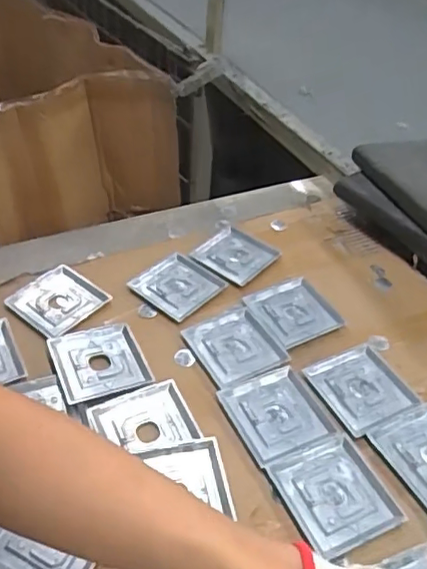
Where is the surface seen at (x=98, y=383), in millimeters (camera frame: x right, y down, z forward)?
(-117, 101, 571)

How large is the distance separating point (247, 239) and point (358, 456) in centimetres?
32.6

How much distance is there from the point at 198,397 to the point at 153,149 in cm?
45.4

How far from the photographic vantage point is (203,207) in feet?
2.706

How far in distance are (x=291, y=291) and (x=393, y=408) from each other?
0.594ft

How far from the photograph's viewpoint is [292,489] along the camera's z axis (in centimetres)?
51.0

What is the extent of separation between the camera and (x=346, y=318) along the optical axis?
0.666 meters

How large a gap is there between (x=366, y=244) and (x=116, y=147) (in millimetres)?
420

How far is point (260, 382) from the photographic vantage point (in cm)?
58.9

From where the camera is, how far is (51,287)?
0.673 meters

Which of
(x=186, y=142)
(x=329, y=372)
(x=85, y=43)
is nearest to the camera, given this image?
(x=329, y=372)

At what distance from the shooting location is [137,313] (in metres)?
0.654

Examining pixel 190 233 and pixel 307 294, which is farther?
pixel 190 233

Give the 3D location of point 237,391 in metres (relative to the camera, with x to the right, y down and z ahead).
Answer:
(0.024, 0.108, 0.578)

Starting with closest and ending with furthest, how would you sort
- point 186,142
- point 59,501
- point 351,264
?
point 59,501
point 351,264
point 186,142

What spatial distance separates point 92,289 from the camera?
2.211 ft

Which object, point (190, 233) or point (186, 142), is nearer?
point (190, 233)

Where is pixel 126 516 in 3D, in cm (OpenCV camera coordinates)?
(-5.0, 13.2, 32.4)

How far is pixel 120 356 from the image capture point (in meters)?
0.600

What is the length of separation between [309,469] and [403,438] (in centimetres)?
10.2

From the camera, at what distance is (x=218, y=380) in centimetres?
59.3

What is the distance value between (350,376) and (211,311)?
0.170 m

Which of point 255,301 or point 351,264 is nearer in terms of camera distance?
point 255,301
